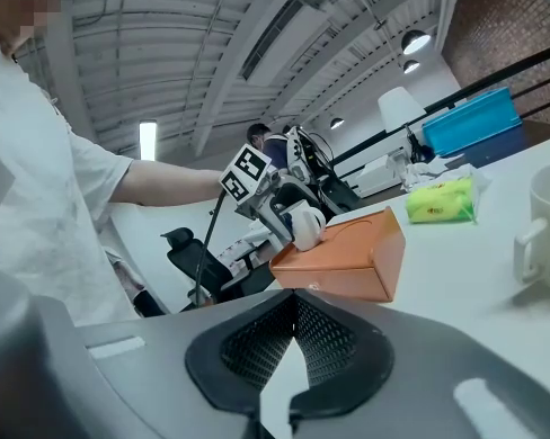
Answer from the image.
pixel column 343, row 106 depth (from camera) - 4.12 metres.
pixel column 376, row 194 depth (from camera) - 0.63 metres.
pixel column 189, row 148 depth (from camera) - 3.65 metres.
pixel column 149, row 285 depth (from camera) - 2.73 metres.
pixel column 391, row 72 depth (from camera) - 2.96 metres.
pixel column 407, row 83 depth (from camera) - 2.87 metres.
